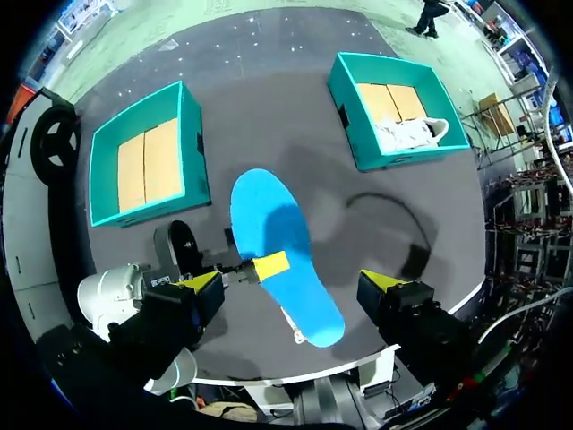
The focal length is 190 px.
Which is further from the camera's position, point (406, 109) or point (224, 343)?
point (406, 109)

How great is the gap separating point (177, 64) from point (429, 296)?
87.5 cm

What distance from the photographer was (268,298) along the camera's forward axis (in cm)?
45.7

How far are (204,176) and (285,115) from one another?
0.891 feet

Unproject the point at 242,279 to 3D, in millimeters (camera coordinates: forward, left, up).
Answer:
(184, 51, -76)

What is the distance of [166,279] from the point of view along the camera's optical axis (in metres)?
0.166

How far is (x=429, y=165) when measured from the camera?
1.619ft

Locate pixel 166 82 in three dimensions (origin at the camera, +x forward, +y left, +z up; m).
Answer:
(0.475, 0.455, 0.455)

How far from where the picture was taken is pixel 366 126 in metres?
0.366

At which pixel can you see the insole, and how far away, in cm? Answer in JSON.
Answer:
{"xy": [266, 211], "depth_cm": 22.4}

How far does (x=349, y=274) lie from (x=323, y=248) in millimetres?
105

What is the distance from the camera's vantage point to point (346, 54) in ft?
1.161

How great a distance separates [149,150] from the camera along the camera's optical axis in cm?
45.6

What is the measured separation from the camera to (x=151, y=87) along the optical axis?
1.553 feet

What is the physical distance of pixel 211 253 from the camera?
45.8cm

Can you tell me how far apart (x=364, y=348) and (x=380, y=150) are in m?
0.594

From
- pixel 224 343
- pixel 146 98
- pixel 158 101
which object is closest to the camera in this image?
pixel 146 98
